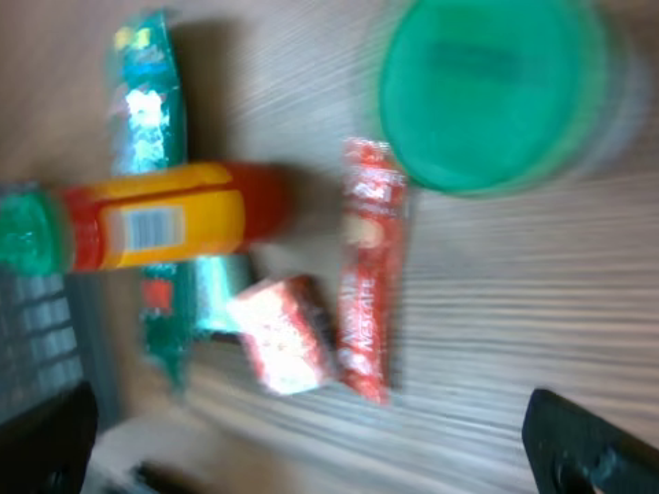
Is the surface at (21, 117) farther from the camera than the jar lid at (494, 89), or is it the other way around? Answer: The surface at (21, 117) lies farther out.
Is the surface at (227, 24) nearer the camera than the surface at (621, 216), or is it the reverse? Answer: The surface at (621, 216) sits closer.
Checking: how far is the surface at (614, 161) from my camera right now (inches)? Answer: 7.2 in from the camera.
Kindly provide the distance between the jar lid at (494, 89) and the surface at (492, 314). In inches, please. Answer: ~5.2 in
